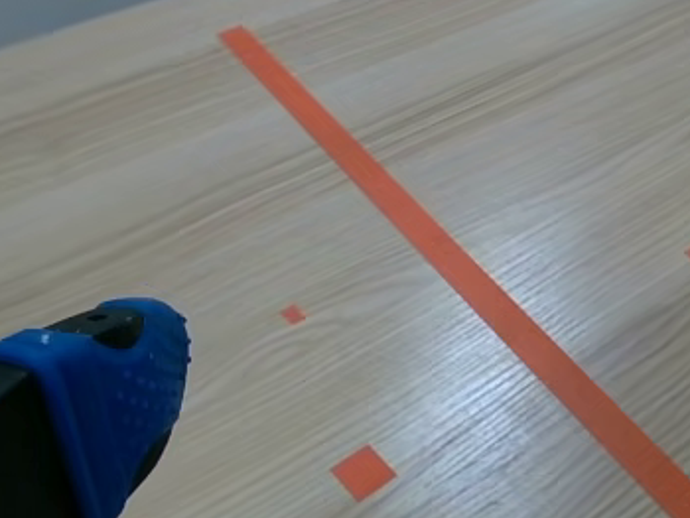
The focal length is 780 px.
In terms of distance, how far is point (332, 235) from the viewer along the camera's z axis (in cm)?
41.7

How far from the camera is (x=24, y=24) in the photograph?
51.96 inches

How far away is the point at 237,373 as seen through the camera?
363mm

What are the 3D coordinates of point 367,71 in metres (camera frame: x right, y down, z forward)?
(0.016, -0.121, 0.512)

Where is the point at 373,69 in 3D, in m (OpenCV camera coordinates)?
(0.020, -0.123, 0.513)

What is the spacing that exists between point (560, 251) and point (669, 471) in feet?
0.43

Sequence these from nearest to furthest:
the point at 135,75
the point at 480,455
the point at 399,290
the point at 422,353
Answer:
the point at 480,455
the point at 422,353
the point at 399,290
the point at 135,75

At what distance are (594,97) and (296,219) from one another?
0.690 feet

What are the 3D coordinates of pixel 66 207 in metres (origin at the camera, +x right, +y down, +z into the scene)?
(-0.149, -0.027, 0.442)

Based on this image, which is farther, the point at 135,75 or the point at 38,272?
the point at 135,75

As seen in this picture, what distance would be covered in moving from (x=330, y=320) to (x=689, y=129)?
0.851ft

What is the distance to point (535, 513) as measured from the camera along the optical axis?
12.09 inches

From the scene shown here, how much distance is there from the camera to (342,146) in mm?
465

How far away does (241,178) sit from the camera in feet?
1.48

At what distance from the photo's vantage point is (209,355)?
37.1cm

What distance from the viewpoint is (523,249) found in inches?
15.87

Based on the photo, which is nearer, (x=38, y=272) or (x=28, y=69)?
(x=38, y=272)

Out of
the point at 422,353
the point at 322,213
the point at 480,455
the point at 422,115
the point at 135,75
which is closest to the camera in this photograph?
the point at 480,455

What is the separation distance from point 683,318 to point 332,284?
176 millimetres

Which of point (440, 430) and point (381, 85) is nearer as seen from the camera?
point (440, 430)

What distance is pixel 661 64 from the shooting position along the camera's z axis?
507 millimetres

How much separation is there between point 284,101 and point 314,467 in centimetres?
25.2

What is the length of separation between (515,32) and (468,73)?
2.37 inches
